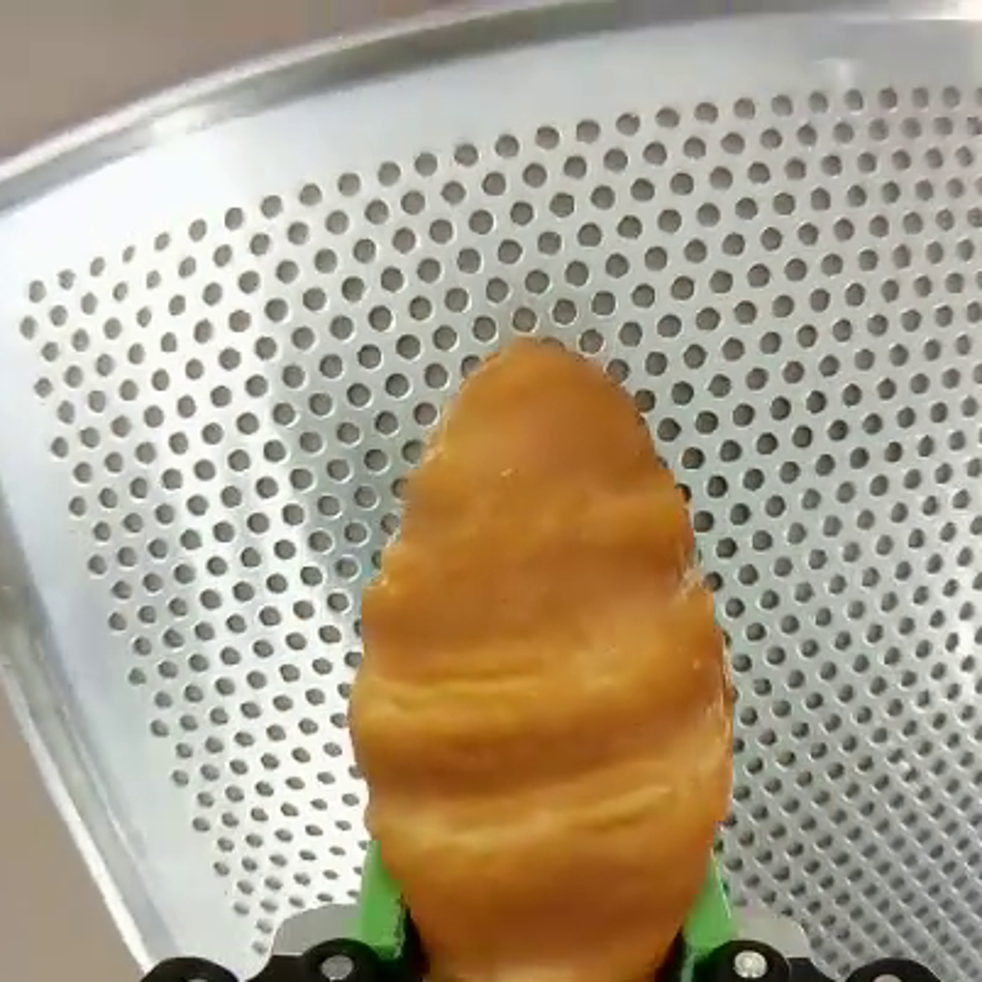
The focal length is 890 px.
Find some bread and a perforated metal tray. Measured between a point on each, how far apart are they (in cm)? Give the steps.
Bread: at (545, 721), depth ≈ 10.5 cm
Perforated metal tray: at (861, 245), depth ≈ 16.7 cm
Difference in the image plane ≈ 11.1 cm
Depth difference = 16.7 - 10.5 = 6.2 cm
Straight-line distance = √(difference in the image plane² + depth difference²) = √(11.1² + 6.2²) = 12.7 cm
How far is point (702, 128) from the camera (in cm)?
15.8
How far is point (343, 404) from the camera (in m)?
0.175
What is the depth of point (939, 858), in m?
0.222
